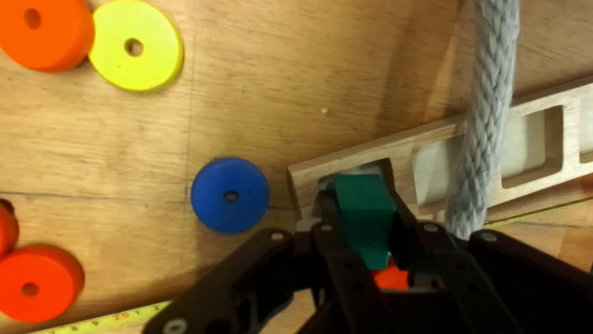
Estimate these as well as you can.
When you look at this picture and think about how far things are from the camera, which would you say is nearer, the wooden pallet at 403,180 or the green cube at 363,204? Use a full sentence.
Of the wooden pallet at 403,180 and the green cube at 363,204, the camera is closer to the green cube.
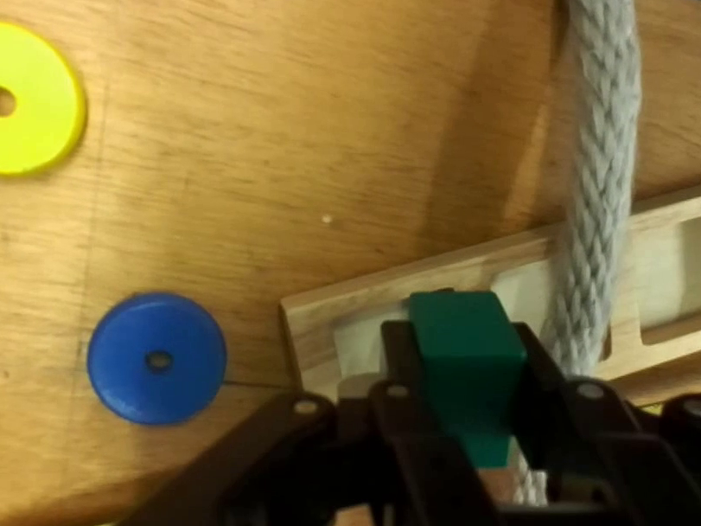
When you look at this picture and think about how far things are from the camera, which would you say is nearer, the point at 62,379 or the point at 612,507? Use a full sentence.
Of the point at 62,379 and the point at 612,507, the camera is closer to the point at 612,507.
